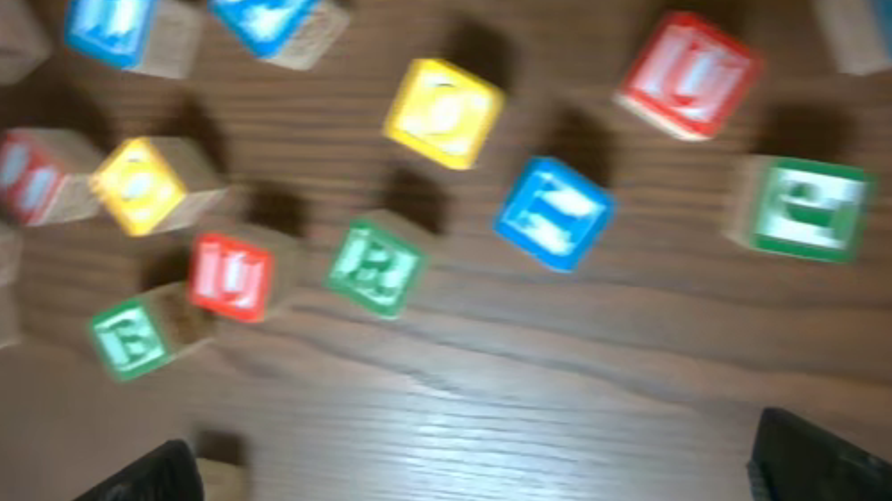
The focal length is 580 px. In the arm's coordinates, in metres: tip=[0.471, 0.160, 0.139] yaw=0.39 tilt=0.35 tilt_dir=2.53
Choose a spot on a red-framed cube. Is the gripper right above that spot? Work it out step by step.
Red-framed cube: pixel (45, 164)
Where the gripper would land: (528, 301)
Error right in the picture ≈ -0.193 m
Error up in the picture ≈ 0.053 m
Picture right, in the arm's axes = (cos(yaw), sin(yaw)) = (cos(0.39), sin(0.39)) = (0.925, 0.380)
Picture up, in the arm's axes = (-sin(yaw), cos(yaw)) = (-0.380, 0.925)
Move = error right × picture right + error up × picture up = -0.193 × (0.925, 0.380) + 0.053 × (-0.380, 0.925) = (-0.199, -0.024) m
Goal = tip + move = (0.471, 0.160) + (-0.199, -0.024) = (0.272, 0.136) m
Distance to move = √((-0.199)² + (-0.024)²) = 0.200 m
Lined up (within 0.02 m)? 0.200 ≥ 0.02, so no
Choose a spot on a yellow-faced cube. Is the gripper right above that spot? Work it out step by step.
Yellow-faced cube: pixel (450, 104)
Where the gripper would land: (528, 301)
Error right in the picture ≈ -0.025 m
Error up in the picture ≈ 0.074 m
Picture right, in the arm's axes = (cos(yaw), sin(yaw)) = (cos(0.39), sin(0.39)) = (0.925, 0.380)
Picture up, in the arm's axes = (-sin(yaw), cos(yaw)) = (-0.380, 0.925)
Move = error right × picture right + error up × picture up = -0.025 × (0.925, 0.380) + 0.074 × (-0.380, 0.925) = (-0.051, 0.059) m
Goal = tip + move = (0.471, 0.160) + (-0.051, 0.059) = (0.420, 0.219) m
Distance to move = √((-0.051)² + 0.059²) = 0.078 m
Lined up (within 0.02 m)? 0.078 ≥ 0.02, so no
